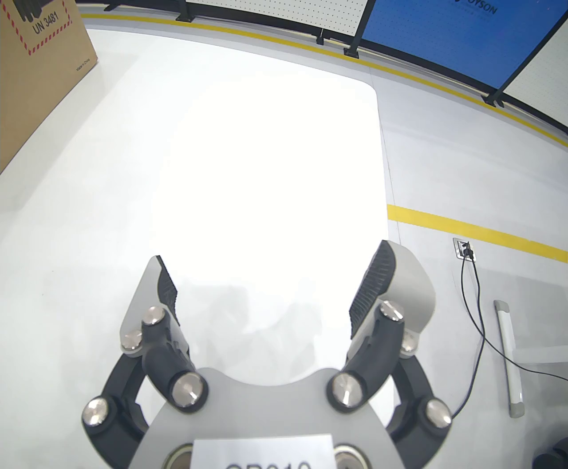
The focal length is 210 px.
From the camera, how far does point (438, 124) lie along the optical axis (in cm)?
160.4

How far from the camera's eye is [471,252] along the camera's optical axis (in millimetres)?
1053

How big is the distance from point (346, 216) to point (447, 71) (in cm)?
277.1

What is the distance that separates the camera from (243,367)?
0.177 meters

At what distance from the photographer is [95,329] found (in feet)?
0.572

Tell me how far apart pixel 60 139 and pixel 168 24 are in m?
2.283

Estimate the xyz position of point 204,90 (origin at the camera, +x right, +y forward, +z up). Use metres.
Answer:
(-0.113, 0.326, 0.228)

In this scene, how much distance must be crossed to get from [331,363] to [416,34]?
8.851 feet

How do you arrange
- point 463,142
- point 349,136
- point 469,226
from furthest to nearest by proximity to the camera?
point 463,142 → point 469,226 → point 349,136

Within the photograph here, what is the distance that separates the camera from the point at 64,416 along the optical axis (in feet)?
0.472

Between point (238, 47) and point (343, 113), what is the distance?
1899 mm

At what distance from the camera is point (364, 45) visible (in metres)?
1.849

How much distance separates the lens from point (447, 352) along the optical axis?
78.5 cm

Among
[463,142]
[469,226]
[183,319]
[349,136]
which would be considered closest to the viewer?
[183,319]

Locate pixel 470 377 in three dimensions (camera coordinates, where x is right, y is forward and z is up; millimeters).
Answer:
(733, 756, -527)

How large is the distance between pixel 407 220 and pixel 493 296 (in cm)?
52.4

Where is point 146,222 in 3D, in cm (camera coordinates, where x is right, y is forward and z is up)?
(-13.5, 22.2, 1.3)

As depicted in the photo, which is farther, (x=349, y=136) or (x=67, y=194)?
(x=349, y=136)

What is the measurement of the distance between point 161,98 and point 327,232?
0.998 ft

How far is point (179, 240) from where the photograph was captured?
0.717 feet

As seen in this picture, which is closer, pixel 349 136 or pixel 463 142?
pixel 349 136

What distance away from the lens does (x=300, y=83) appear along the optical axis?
1.206 feet

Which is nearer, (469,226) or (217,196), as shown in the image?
(217,196)
